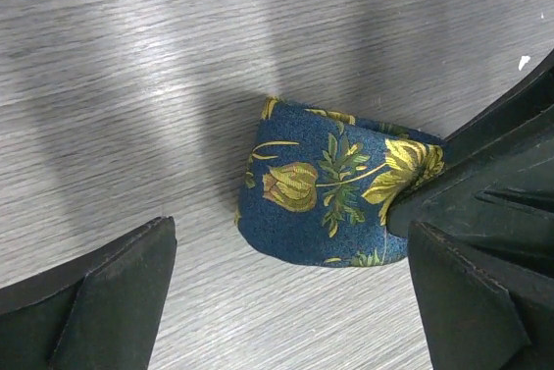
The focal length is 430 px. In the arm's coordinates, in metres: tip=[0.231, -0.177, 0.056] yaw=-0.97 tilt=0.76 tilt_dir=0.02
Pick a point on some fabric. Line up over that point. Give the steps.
Fabric: pixel (335, 163)
Going straight down, the gripper lands at: (281, 220)
Offset right in the picture ≈ 0.018 m
Offset up in the picture ≈ 0.021 m
Picture right, in the arm's axes = (cos(yaw), sin(yaw)) = (cos(-0.97), sin(-0.97)) = (0.565, -0.825)
Picture up, in the arm's axes = (-sin(yaw), cos(yaw)) = (0.825, 0.565)
Move = offset right × picture right + offset up × picture up = 0.018 × (0.565, -0.825) + 0.021 × (0.825, 0.565) = (0.027, -0.003) m
New position = tip + move = (0.231, -0.177) + (0.027, -0.003) = (0.258, -0.180) m
Distance to move = √(0.027² + (-0.003)²) = 0.027 m
Already lined up (within 0.02 m)? 0.027 ≥ 0.02, so no
